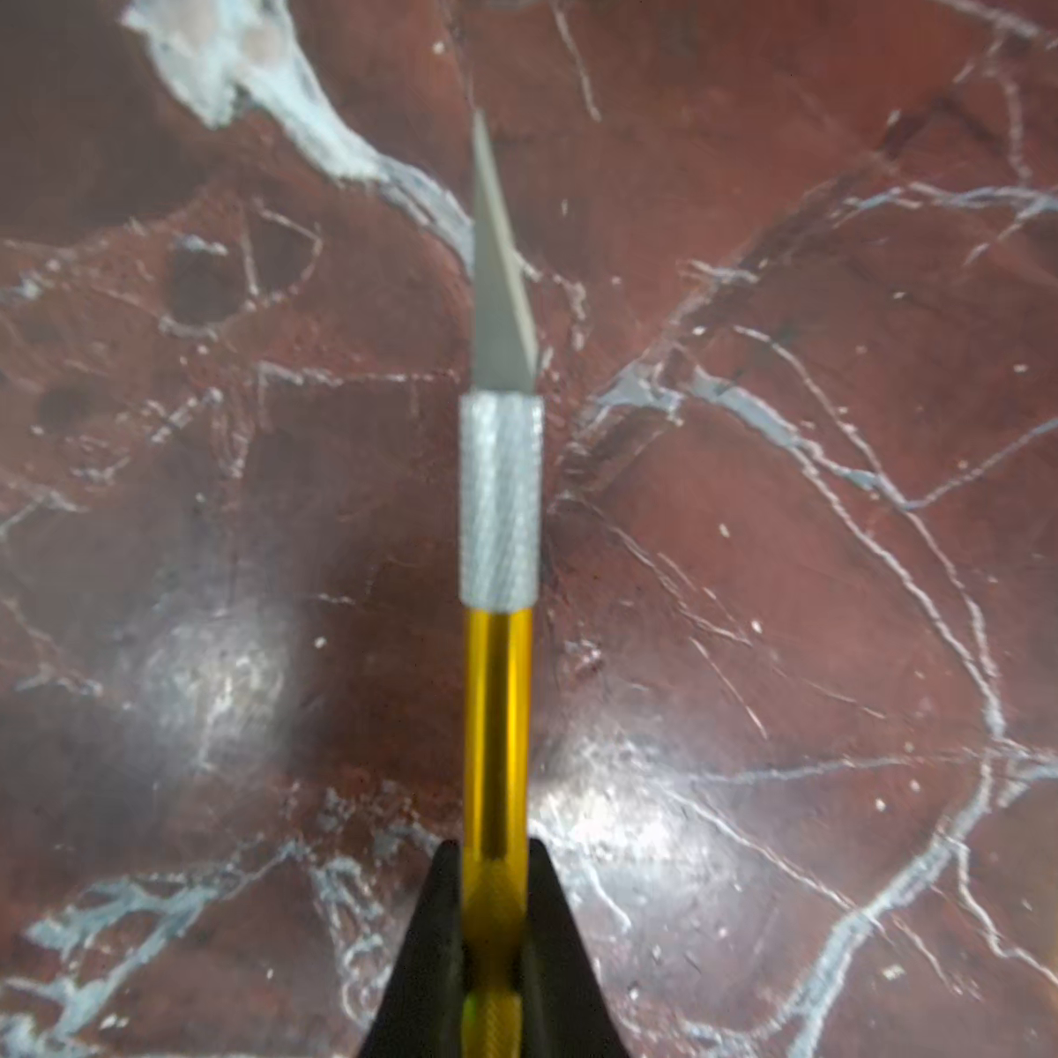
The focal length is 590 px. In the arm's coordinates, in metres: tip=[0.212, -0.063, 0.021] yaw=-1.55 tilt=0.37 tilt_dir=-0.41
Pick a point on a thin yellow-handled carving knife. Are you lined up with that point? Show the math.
Thin yellow-handled carving knife: at (493, 949)
Where the gripper would land: (486, 861)
Offset right in the picture ≈ -0.002 m
Offset up in the picture ≈ 0.004 m
Picture right, in the arm's axes = (cos(yaw), sin(yaw)) = (cos(-1.55), sin(-1.55)) = (0.021, -1.000)
Picture up, in the arm's axes = (-sin(yaw), cos(yaw)) = (1.000, 0.021)
Move = offset right × picture right + offset up × picture up = -0.002 × (0.021, -1.000) + 0.004 × (1.000, 0.021) = (0.004, 0.002) m
Target = tip + move = (0.212, -0.063) + (0.004, 0.002) = (0.216, -0.061) m
Distance to move = √(0.004² + 0.002²) = 0.004 m
Lined up (within 0.02 m)? 0.004 < 0.02, so yes
